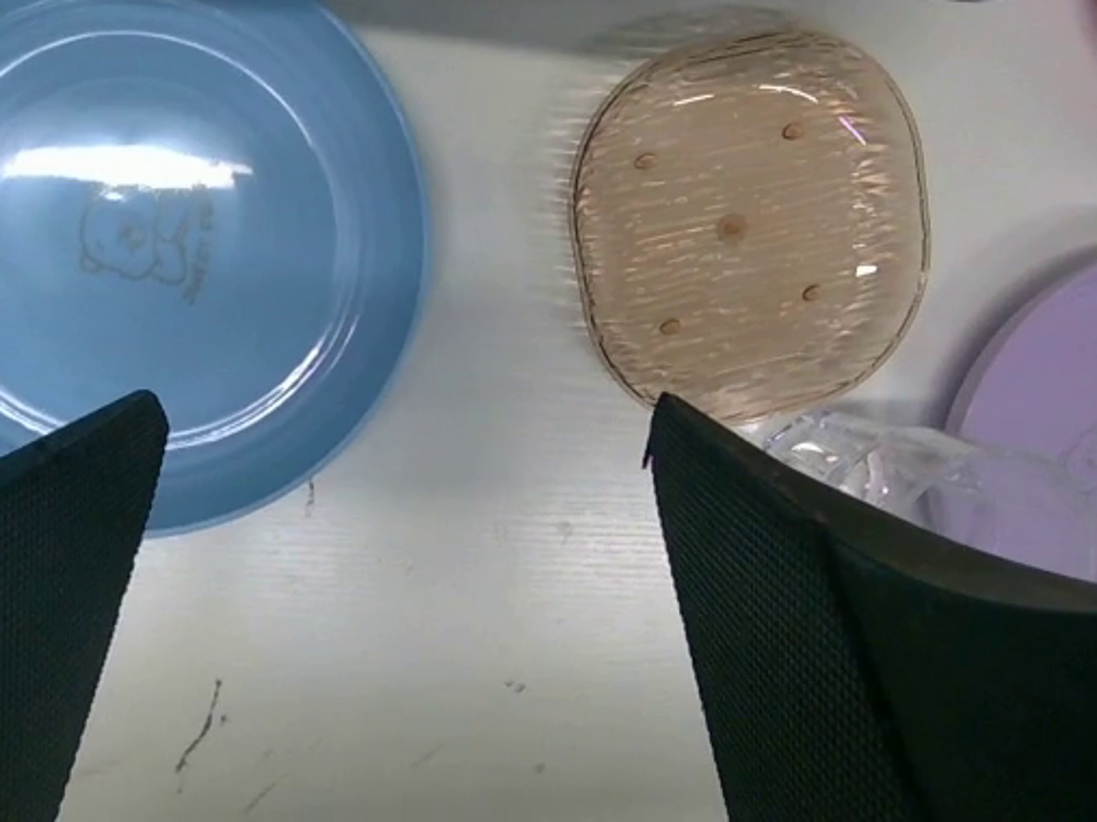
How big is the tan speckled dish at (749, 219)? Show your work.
Actual size ≈ 14.9 cm
Edge pixels: (726, 40), (773, 413)
Size in the image = √((773 - 726)² + (413 - 40)²) = 376 px
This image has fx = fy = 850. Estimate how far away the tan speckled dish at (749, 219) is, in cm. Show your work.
Depth = focal length · actual size / size in the image = 850 · 14.9 / 376 = 33.7 cm
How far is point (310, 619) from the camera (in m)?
0.326
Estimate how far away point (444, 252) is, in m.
0.314
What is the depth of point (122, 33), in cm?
28.2
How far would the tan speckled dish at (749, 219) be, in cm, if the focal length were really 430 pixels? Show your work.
Depth = focal length · actual size / size in the image = 430 · 14.9 / 376 = 17.0 cm
